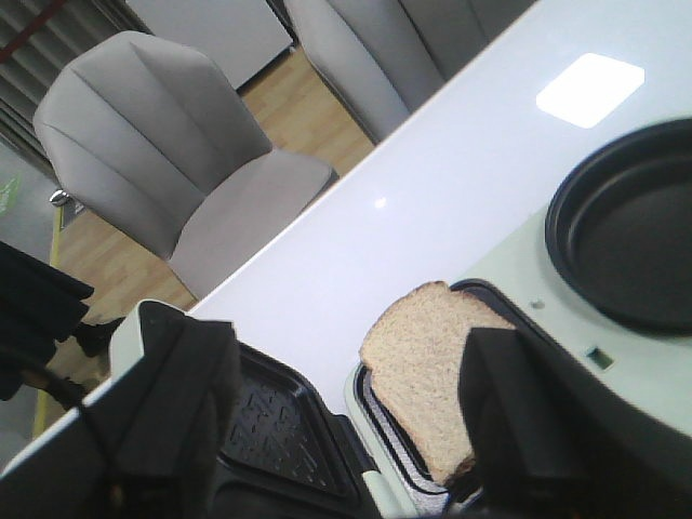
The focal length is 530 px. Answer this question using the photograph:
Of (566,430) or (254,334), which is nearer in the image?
(566,430)

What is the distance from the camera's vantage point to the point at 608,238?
38.1 centimetres

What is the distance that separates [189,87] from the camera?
1378mm

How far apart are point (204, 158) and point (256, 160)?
0.475 ft

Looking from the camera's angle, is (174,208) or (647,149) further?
(174,208)

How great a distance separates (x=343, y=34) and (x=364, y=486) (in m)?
0.911

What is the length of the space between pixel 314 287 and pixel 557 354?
510 millimetres

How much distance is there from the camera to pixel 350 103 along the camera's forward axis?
106.2 cm

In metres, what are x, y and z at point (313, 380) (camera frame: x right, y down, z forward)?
(-0.033, 0.141, 0.517)

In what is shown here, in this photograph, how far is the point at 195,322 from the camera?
11.1 centimetres

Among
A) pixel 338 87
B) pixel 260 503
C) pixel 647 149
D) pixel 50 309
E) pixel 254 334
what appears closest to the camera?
pixel 260 503

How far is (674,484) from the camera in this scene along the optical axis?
0.063 metres

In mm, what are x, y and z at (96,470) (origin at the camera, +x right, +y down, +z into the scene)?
(-32, 31, 69)

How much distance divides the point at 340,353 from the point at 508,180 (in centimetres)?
24.6

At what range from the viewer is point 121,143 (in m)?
1.394

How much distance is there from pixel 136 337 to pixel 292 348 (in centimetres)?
29.0

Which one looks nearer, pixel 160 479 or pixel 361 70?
pixel 160 479

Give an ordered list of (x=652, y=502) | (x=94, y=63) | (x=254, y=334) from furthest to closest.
1. (x=94, y=63)
2. (x=254, y=334)
3. (x=652, y=502)

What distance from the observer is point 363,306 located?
1.781 ft

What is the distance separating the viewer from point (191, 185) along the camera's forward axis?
1.529m

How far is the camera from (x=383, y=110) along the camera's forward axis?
1.106 m

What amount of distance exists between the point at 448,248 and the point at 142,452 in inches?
18.74

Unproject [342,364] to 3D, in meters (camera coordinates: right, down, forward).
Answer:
(-0.004, 0.124, 0.509)
